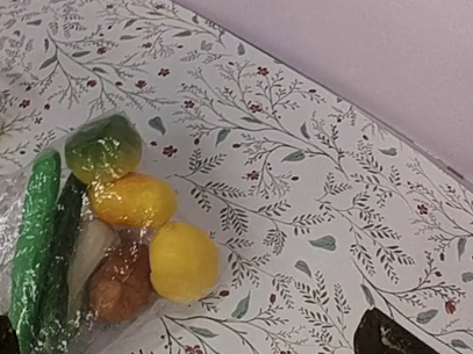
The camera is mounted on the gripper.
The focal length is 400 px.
Query: What horizontal direction, left or right, takes the green-yellow fruit at (104, 147) to the lemon at (183, 260) in this picture?
Result: right
Query: Does the green-yellow fruit at (104, 147) span less than 6cm in width?
Result: no
Query: Does the width of the lemon at (183, 260) exceed 4cm?
Result: yes
Query: Which way along the image's horizontal axis does the lemon at (183, 260) need to go to meet the cucumber at (36, 232)? Reply with left or right.
Result: left
Query: Considering only the image's vertical axis, to reach the green-yellow fruit at (104, 147), which way does the lemon at (183, 260) need to move?
Result: up
Query: For the green-yellow fruit at (104, 147) to reach the cucumber at (36, 232), which vertical direction in the image does it need to move?
Result: down
